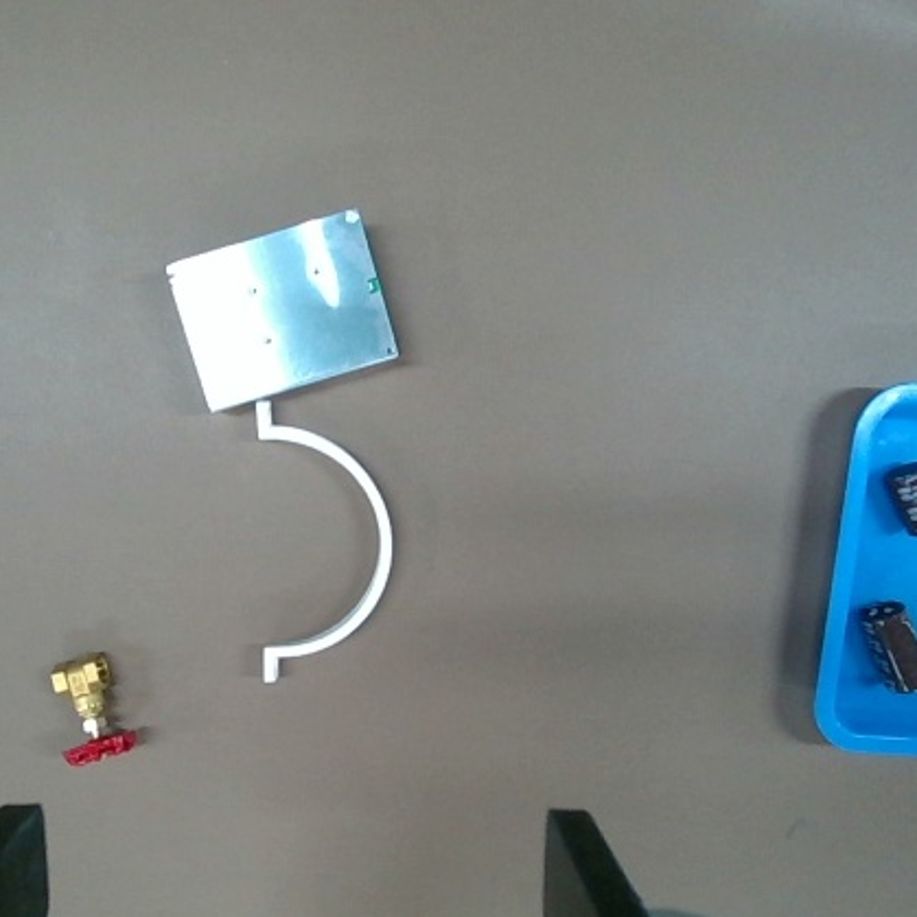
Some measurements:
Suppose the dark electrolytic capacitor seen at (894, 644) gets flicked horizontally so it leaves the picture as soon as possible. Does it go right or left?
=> right
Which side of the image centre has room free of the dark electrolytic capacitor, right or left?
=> left
